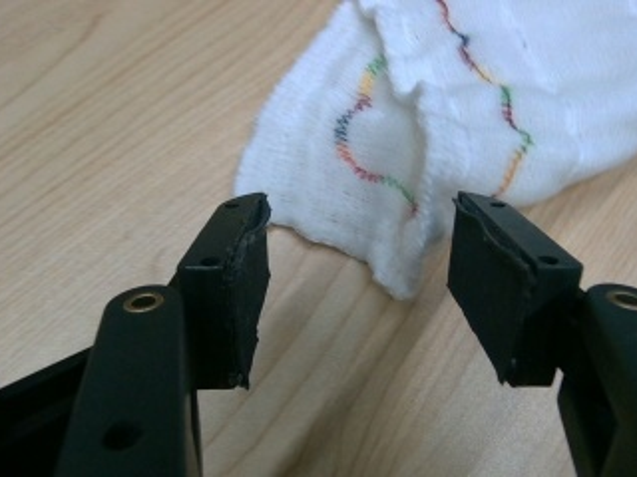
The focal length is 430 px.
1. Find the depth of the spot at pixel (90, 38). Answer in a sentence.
It's about 16.3 centimetres away.
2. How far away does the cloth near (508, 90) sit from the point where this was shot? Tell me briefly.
Around 13.3 centimetres.
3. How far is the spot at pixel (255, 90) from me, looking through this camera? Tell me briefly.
Close to 15.3 centimetres.
